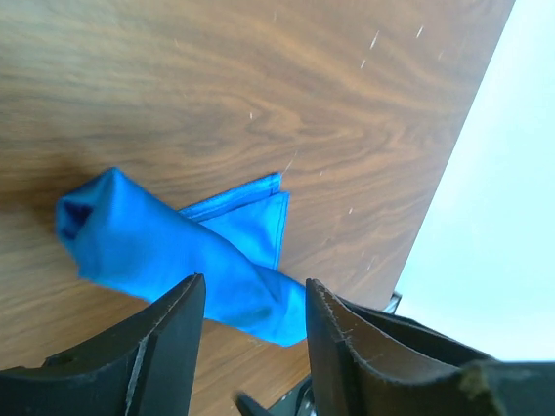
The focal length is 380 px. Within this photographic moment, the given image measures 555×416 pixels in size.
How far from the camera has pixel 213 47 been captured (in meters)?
0.199

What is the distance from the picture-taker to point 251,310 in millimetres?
265

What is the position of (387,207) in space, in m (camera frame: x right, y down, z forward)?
(0.154, 0.000, 0.536)

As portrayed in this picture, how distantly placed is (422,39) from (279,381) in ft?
1.430

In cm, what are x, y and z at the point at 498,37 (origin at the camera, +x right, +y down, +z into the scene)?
(36.1, -27.8, 62.7)

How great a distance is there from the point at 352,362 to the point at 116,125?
0.151 meters

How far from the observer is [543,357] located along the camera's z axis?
2.282ft

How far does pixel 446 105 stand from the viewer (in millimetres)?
556

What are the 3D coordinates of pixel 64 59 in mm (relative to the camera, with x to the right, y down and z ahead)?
(-82, -57, 147)

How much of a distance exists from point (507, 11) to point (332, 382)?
0.720 metres

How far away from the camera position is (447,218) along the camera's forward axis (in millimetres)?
766

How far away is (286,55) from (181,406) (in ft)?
0.692

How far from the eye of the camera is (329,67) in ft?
0.945

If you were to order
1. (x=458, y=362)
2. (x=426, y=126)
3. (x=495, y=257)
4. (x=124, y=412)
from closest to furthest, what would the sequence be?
(x=124, y=412)
(x=458, y=362)
(x=426, y=126)
(x=495, y=257)

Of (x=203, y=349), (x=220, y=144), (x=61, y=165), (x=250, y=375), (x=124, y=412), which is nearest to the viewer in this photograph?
(x=124, y=412)

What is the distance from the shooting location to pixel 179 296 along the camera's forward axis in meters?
0.115

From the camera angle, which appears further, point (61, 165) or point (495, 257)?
point (495, 257)

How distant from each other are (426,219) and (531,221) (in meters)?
0.183

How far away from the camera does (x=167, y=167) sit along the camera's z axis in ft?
0.679

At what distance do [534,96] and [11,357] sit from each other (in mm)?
790

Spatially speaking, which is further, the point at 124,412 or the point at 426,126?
the point at 426,126

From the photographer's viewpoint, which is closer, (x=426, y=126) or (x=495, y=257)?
(x=426, y=126)

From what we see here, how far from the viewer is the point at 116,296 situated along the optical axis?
0.703 feet
